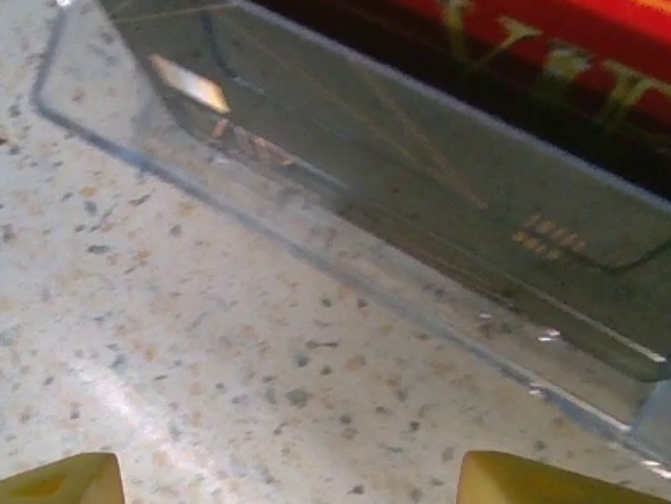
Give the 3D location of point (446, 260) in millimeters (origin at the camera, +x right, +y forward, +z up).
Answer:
(16, 102, -1)

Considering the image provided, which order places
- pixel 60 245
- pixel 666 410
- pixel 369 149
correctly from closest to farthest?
pixel 369 149 < pixel 666 410 < pixel 60 245

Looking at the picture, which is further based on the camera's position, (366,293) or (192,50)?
(366,293)

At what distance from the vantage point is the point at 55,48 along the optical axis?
0.127 meters

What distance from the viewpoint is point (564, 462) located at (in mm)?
110

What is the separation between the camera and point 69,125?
5.03 inches

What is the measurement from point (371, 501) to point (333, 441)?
0.012 meters

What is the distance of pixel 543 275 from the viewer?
8.4cm

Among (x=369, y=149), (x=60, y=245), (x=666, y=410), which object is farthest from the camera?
(x=60, y=245)

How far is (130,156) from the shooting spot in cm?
12.5

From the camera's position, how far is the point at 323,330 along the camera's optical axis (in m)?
0.118

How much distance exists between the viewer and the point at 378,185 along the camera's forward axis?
0.287 feet

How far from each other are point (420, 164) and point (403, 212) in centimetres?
2.0

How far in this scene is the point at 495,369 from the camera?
111mm

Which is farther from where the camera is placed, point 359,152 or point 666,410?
point 666,410

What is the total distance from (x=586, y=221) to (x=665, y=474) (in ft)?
0.204

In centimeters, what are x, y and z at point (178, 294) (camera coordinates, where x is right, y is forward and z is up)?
(-3.0, 12.4, -0.8)

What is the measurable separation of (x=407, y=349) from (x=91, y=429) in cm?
6.6

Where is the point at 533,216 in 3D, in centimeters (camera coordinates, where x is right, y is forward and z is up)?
(2.0, 6.9, 0.4)

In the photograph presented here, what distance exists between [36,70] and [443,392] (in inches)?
3.90

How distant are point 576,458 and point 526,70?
0.069m

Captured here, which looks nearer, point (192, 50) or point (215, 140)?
point (192, 50)

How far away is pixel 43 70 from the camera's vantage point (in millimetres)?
128
